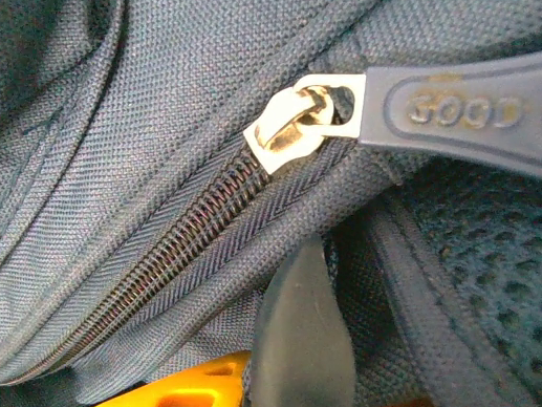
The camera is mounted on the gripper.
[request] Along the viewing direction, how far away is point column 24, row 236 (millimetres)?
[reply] Roughly 101 millimetres.
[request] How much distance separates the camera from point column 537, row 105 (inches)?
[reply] Roughly 2.1 inches.
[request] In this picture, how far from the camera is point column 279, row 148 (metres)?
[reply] Roughly 0.075 metres.
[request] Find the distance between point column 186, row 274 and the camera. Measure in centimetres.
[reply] Roughly 9.0 centimetres.
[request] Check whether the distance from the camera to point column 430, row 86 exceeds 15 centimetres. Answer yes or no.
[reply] No.
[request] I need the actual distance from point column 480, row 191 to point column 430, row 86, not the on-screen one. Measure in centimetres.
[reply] Roughly 2.0 centimetres.
